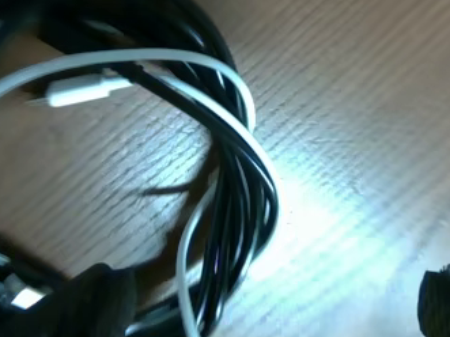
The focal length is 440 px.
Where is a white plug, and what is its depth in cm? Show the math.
Location: (72, 91)
Opposite edges: (44, 96), (126, 80)
Span in the image = √((126 − 44)² + (96 − 80)²) = 84 px
Actual span ≈ 2.4 cm
Distance = focal length × actual span ÷ span in the image = 440 × 2.4 ÷ 84 = 12.6 cm
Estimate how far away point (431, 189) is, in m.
0.21
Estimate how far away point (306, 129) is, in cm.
17.7
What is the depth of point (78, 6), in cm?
12.7
